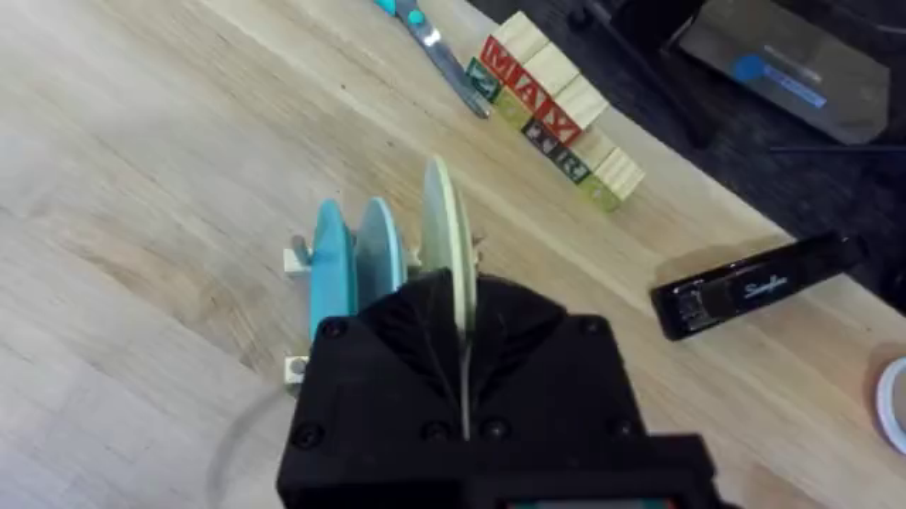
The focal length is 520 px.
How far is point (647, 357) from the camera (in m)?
0.381
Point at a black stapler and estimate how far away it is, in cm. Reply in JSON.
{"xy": [750, 287], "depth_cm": 33.9}
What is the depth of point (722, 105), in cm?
155.4
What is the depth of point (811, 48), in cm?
158.1
